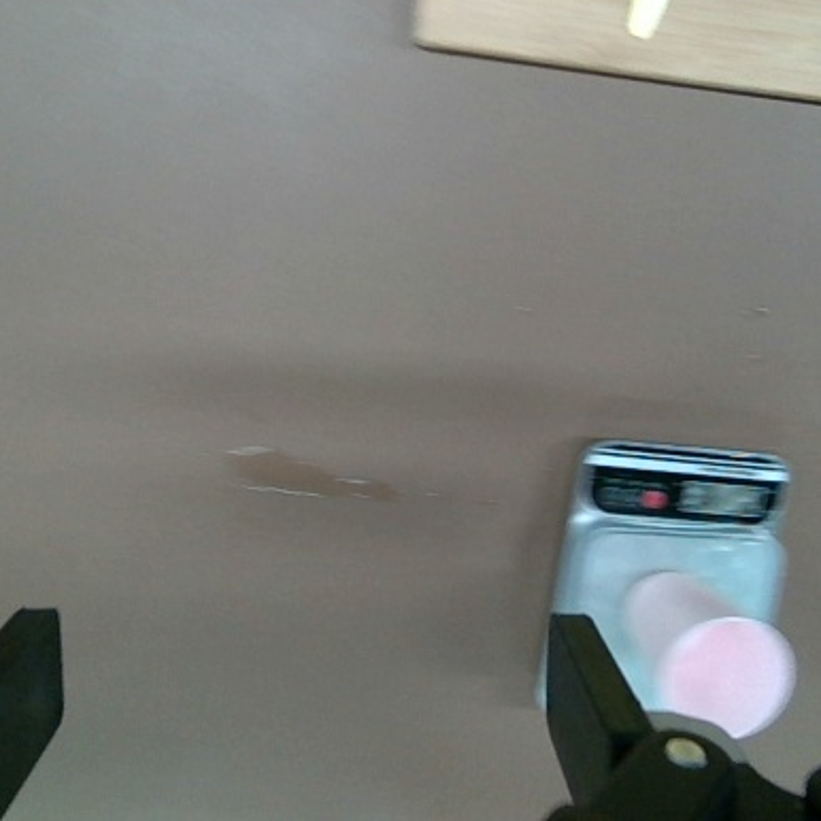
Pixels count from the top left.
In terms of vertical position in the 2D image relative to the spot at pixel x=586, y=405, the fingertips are further down.
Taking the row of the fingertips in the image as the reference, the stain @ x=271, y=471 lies above it.
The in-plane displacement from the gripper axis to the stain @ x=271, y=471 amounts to 4.9 cm to the left and 7.2 cm down.
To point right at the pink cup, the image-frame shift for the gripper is down.
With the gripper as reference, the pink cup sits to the right.
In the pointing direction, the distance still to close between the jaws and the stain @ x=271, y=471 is 38.0 cm.
